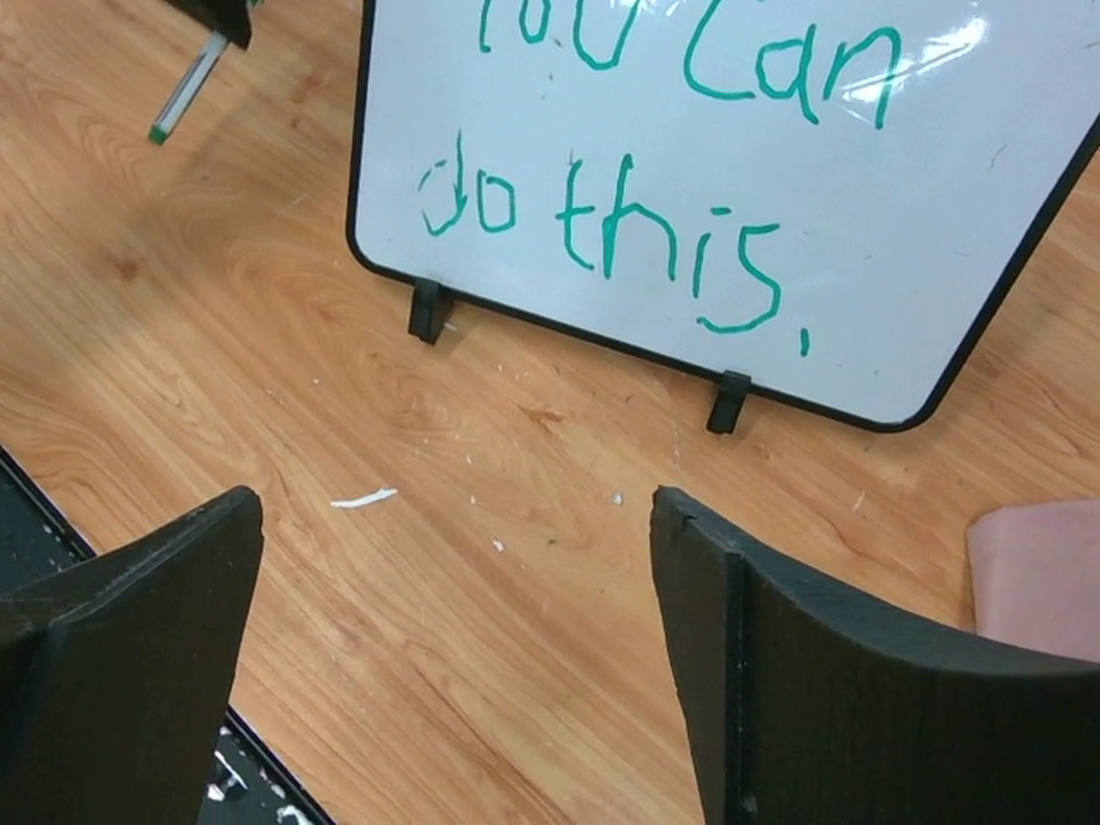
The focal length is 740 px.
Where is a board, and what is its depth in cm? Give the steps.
Location: (741, 184)
Edge pixels: (348, 215), (1054, 215)
Size in the image = 1054 - 348 = 706 px
Real size: about 30.8 cm
Depth = focal length * real size / size in the image = 740 * 30.8 / 706 = 32.3 cm
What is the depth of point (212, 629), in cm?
12.1
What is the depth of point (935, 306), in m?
0.31
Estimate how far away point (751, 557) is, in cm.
10.4
